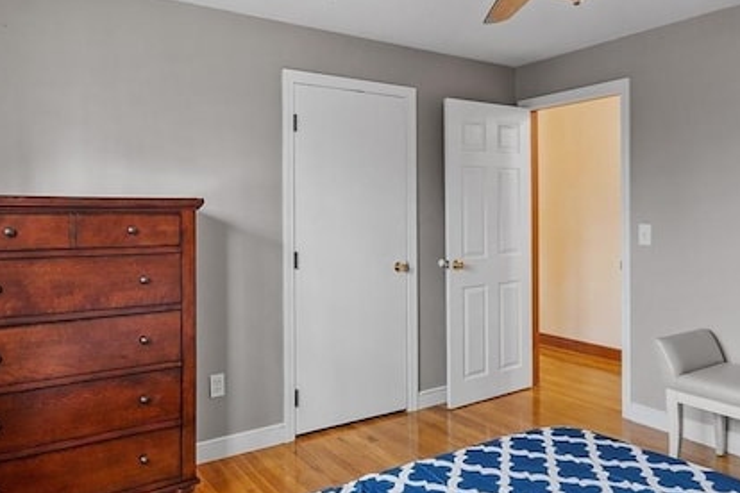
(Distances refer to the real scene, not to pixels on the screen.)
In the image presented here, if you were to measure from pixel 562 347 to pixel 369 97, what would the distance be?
10.7 feet

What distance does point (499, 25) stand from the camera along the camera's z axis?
3373 mm

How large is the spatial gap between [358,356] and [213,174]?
139 cm

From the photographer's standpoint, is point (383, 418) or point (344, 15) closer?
point (344, 15)

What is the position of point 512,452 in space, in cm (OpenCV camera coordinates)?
(45, 65, 194)

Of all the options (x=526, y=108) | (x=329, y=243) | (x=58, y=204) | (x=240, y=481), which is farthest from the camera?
(x=526, y=108)

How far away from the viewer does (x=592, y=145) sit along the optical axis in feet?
17.6

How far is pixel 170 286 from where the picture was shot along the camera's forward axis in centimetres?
266

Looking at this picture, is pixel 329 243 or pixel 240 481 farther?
pixel 329 243

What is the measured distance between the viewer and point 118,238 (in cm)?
254

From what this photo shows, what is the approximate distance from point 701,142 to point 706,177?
0.20m

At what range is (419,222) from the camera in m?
3.97

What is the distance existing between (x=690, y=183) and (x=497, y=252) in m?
1.34

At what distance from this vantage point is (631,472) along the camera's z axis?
5.73ft

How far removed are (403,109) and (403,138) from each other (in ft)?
0.60

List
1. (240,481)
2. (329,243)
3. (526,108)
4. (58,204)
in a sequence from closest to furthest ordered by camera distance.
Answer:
(58,204) < (240,481) < (329,243) < (526,108)

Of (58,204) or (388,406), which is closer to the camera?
(58,204)

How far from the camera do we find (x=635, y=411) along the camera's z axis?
3.66 m

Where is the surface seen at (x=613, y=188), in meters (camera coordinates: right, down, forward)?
(2.15, -0.51, 5.19)

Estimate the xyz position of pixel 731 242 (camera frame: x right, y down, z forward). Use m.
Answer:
(1.94, -0.02, 3.13)

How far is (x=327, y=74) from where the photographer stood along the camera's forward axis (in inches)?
140

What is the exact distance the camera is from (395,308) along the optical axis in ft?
12.7

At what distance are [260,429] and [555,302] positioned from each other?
11.0 feet
